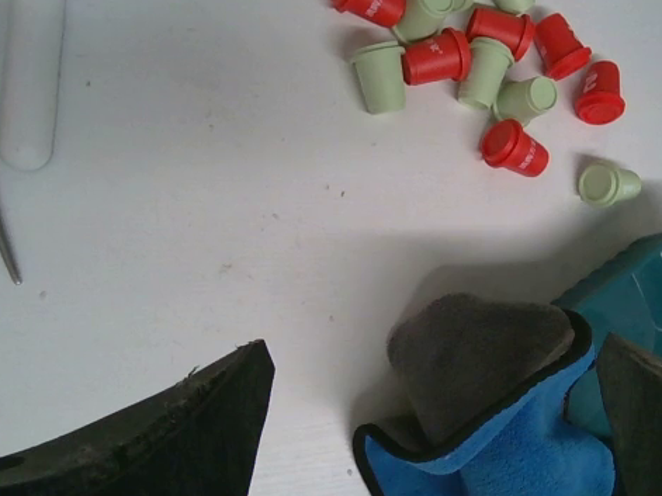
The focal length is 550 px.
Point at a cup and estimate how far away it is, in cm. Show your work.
Position in the image: (377, 63)
Edges: (376, 43), (387, 111)
Size in pixels = √((387 - 376)² + (111 - 43)²) = 69 px
Physical size ≈ 4.3 cm
Depth = focal length · physical size / size in pixels = 550 · 4.3 / 69 = 34.3 cm
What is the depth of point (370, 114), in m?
0.380
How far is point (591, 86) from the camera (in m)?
0.431
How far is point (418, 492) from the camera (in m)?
0.371
